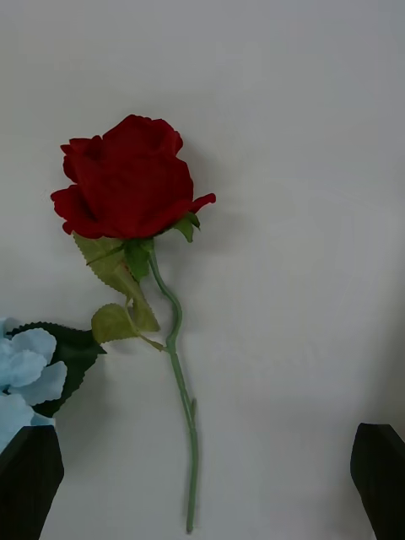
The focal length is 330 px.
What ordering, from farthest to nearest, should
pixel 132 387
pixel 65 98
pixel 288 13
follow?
1. pixel 132 387
2. pixel 65 98
3. pixel 288 13

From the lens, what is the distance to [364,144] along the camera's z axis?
201mm

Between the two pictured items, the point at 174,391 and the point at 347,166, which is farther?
the point at 174,391

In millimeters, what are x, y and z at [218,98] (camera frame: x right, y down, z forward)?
(13, -110, 209)

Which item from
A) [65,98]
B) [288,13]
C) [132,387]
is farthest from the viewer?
[132,387]

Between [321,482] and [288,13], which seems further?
[321,482]

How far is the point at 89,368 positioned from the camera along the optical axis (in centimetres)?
26.1

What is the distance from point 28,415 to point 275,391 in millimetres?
167

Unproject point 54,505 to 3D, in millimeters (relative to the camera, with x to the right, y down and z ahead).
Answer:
(-130, 212, 296)

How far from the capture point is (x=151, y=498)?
0.278 m

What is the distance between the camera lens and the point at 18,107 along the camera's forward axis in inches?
9.09

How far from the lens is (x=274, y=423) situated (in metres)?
0.246

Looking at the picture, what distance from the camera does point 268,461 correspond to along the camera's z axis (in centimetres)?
25.4

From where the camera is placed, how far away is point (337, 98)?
0.198m

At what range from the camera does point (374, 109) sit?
0.197 meters

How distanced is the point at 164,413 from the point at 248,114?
0.735 ft

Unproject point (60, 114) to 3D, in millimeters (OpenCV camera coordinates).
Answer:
(-95, -109, 227)

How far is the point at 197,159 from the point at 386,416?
22.2cm

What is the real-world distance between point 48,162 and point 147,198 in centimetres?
10.7

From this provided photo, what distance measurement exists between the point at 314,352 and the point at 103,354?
0.517 ft

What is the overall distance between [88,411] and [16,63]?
0.264 m

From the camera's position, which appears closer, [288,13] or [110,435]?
[288,13]

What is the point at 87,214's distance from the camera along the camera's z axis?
18.6 cm
